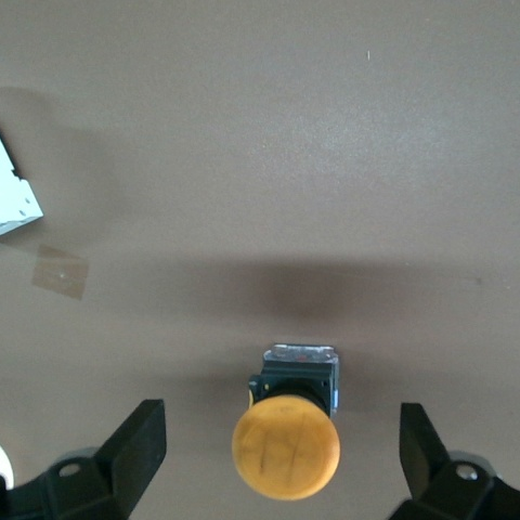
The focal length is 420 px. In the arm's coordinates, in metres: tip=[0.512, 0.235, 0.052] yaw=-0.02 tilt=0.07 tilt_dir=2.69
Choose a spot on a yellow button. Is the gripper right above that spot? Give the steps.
Yellow button: at (287, 445)
Spot straight below the gripper: (287, 414)
Error right in the picture: about 0.002 m
Error up in the picture: about -0.004 m
Picture right, in the arm's axes = (cos(yaw), sin(yaw)) = (cos(-0.02), sin(-0.02)) = (1.000, -0.020)
Picture up, in the arm's axes = (-sin(yaw), cos(yaw)) = (0.020, 1.000)
Move = error right * picture right + error up * picture up = 0.002 * (1.000, -0.020) + (-0.004) * (0.020, 1.000) = (0.002, -0.004) m
Goal = tip + move = (0.512, 0.235) + (0.002, -0.004) = (0.514, 0.231) m
Length of the move = sqrt(0.002^2 + (-0.004)^2) = 0.004 m
Lined up (within 0.02 m)? 0.004 < 0.02, so yes
